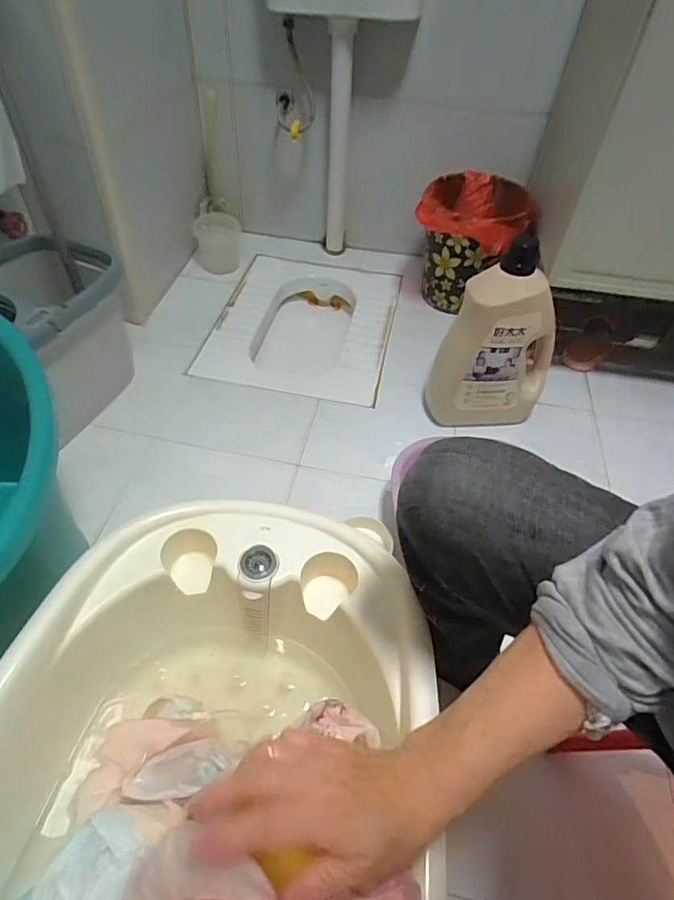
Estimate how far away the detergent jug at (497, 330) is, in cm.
97.4
